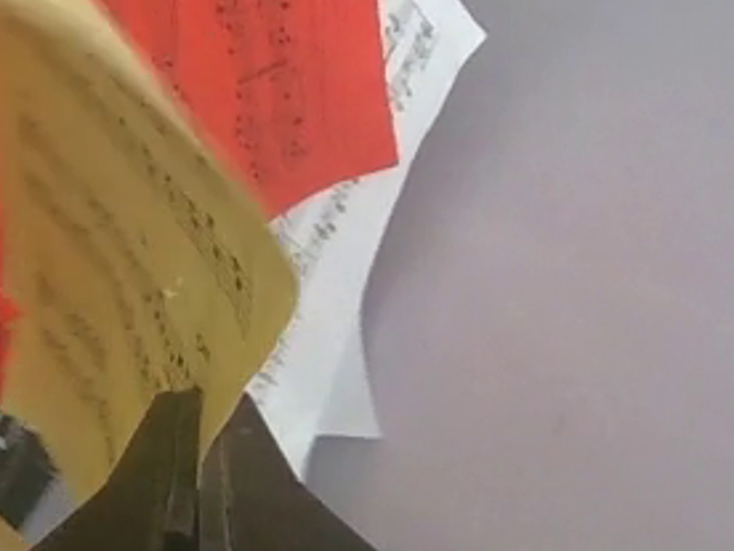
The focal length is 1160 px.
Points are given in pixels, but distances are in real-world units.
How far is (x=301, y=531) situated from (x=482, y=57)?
1.422 feet

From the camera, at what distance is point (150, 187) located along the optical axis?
156 millimetres

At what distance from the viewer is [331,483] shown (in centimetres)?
43.5

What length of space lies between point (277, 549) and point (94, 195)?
8.8 centimetres

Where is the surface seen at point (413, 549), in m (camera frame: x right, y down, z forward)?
(0.015, 0.096, 0.410)

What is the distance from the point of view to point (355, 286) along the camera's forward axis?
18.01 inches

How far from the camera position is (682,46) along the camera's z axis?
1.551ft

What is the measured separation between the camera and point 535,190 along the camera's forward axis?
46.5cm

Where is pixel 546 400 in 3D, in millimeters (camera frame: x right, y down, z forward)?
(61, 44, 420)

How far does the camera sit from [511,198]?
467mm

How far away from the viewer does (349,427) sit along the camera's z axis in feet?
1.431

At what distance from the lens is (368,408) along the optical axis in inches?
17.41

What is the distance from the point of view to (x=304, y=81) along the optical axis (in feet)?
1.346

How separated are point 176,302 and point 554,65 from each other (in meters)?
0.363

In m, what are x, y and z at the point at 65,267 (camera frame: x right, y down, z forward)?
(-0.046, -0.001, 0.172)

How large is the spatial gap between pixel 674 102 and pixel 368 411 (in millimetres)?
167
